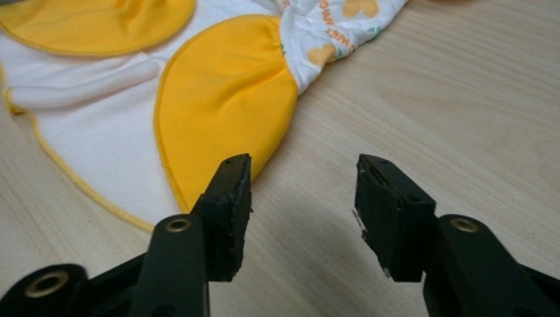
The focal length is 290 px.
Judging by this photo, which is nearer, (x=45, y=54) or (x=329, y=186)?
(x=329, y=186)

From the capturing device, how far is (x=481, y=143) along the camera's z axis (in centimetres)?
13.9

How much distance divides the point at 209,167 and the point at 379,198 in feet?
0.252

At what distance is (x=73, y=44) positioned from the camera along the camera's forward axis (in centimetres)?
18.4

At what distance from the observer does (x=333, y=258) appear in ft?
0.384

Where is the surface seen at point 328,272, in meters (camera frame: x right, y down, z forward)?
(0.019, 0.046, 0.114)

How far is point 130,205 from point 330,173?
9.5 centimetres

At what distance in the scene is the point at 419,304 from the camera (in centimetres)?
10.6

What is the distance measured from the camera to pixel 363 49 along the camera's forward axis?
6.99 inches

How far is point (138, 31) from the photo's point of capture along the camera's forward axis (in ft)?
0.618

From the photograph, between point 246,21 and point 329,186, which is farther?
point 246,21

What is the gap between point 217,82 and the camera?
6.22 inches

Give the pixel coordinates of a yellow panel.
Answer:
(225, 93)

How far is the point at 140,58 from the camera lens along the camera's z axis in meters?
0.178

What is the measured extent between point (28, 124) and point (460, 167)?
232 millimetres

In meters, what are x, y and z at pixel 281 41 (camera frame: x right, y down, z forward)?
(0.001, -0.068, 0.166)

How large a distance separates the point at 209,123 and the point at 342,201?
75 mm

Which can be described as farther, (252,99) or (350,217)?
(252,99)
